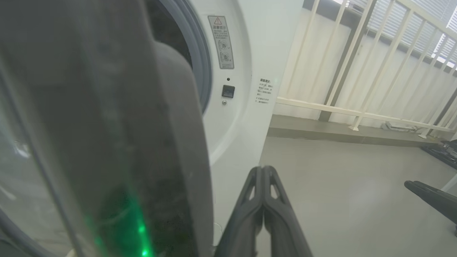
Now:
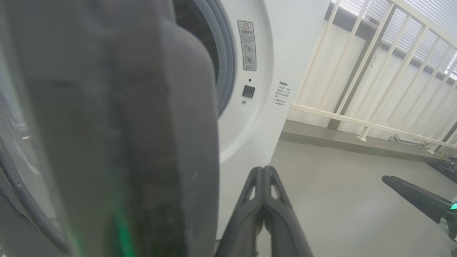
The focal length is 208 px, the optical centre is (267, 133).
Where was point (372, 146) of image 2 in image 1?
[365, 135]
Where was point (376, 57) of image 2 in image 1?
[362, 45]
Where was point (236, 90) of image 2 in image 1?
[215, 91]
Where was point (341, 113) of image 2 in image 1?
[332, 104]
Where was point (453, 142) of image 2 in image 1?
[444, 125]
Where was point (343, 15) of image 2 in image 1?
[327, 4]
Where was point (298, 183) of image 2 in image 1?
[292, 179]
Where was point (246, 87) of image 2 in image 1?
[225, 86]
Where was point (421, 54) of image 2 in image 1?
[408, 39]
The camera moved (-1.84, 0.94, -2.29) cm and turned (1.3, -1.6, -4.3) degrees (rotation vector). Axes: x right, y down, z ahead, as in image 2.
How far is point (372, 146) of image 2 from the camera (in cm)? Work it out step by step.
In image 1: (365, 135)
Lens distortion: small
Corrected for the turn = (365, 135) rotated by (-1.3, 1.6, 4.3) degrees = (372, 147)
Shift in y = 147 - 146 = 1 px, too small to triangulate
Depth by eye ≈ 152.5 cm
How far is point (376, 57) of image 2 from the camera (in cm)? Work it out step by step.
In image 1: (362, 45)
Lens distortion: small
Corrected for the turn = (362, 45) rotated by (-1.3, 1.6, 4.3) degrees = (374, 57)
Shift in x = 374 - 376 = -2 px, too small to triangulate
Depth by eye ≈ 126.6 cm
